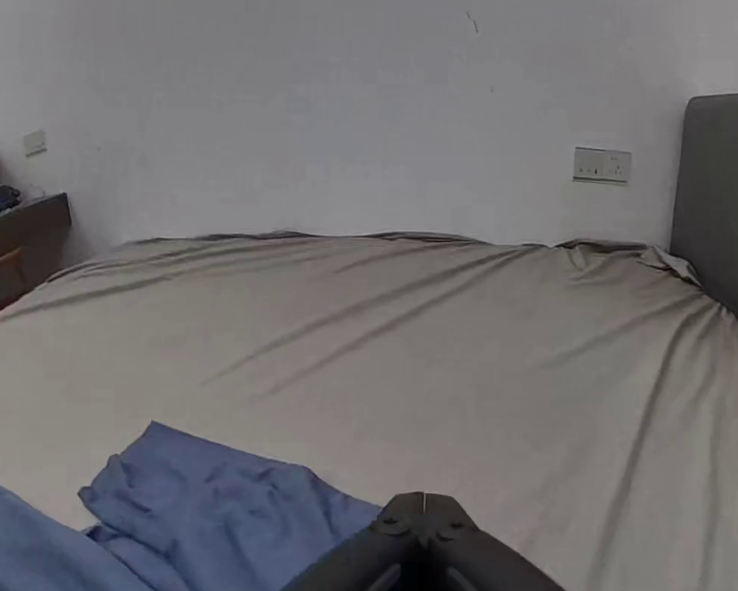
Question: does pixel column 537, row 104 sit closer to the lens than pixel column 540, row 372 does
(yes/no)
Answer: No

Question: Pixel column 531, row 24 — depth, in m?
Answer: Roughly 0.975 m

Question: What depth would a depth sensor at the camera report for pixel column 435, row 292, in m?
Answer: Roughly 0.887 m

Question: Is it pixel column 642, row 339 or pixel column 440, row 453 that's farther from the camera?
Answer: Pixel column 642, row 339

